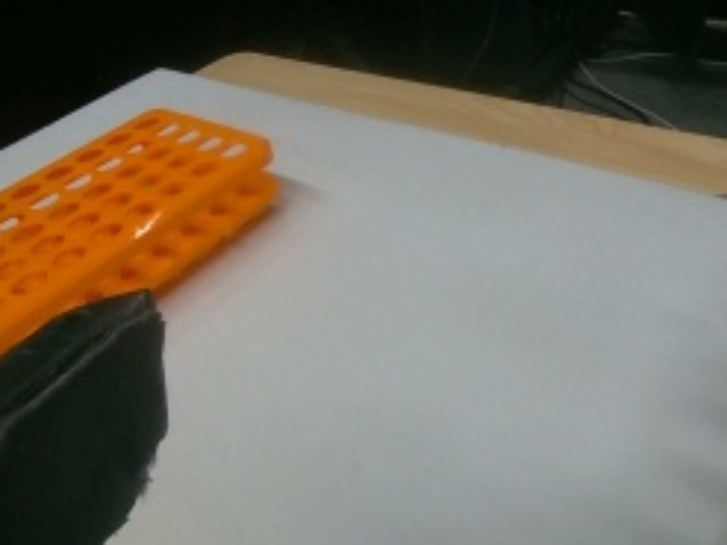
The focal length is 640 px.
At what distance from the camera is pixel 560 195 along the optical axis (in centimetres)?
37.5

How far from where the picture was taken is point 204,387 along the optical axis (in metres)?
0.313

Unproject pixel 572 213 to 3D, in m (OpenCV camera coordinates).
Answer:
(0.121, -0.034, 0.361)

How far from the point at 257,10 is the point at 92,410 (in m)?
1.667

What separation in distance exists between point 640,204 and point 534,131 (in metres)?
0.142

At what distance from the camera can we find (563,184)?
1.261 feet

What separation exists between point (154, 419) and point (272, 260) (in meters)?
0.297

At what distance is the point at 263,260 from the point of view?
38.1 centimetres

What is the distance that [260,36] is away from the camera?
161.9cm

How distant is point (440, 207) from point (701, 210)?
5.84 inches

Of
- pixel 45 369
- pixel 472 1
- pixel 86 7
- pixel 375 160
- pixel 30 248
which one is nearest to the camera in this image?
pixel 45 369

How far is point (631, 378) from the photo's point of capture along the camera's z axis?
0.876 ft

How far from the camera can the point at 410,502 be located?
24.5 centimetres

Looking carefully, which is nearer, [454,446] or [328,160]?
[454,446]

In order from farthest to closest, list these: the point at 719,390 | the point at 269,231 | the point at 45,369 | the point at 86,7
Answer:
the point at 86,7 > the point at 269,231 > the point at 719,390 > the point at 45,369

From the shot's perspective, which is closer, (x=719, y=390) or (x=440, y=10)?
(x=719, y=390)

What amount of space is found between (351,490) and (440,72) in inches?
59.91

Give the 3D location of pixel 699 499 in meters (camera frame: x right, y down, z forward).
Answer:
(0.121, 0.082, 0.221)

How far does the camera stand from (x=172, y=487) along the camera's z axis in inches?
10.71

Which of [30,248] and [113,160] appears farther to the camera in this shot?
[113,160]

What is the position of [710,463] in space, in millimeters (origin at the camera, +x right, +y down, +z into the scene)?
(131, 72, 230)

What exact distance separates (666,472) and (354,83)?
0.460 meters

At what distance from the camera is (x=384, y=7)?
1.581 meters
